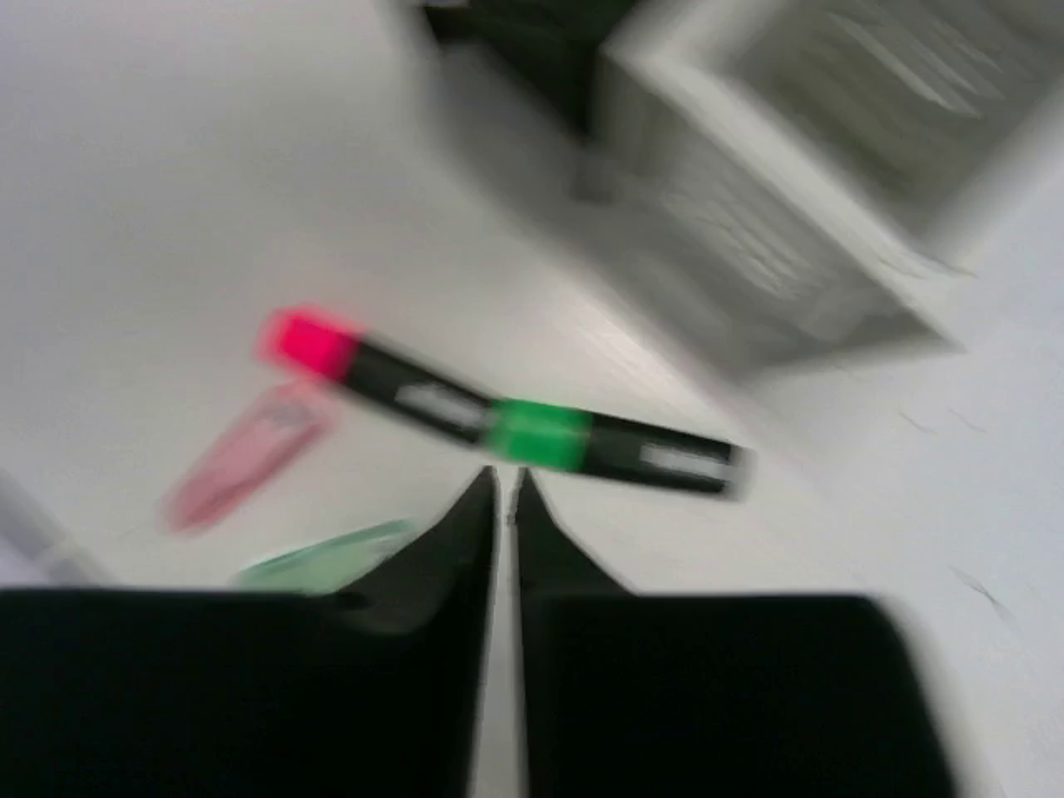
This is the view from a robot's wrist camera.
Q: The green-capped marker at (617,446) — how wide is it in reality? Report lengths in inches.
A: Approximately 1.0 in
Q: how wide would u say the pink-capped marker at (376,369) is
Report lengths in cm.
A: Approximately 2.5 cm
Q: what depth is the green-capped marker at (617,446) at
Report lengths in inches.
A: Approximately 10.8 in
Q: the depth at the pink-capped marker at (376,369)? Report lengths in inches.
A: Approximately 10.9 in
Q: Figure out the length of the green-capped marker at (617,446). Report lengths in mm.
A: Approximately 105 mm
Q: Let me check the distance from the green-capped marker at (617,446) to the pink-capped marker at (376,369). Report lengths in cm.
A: Approximately 10.7 cm
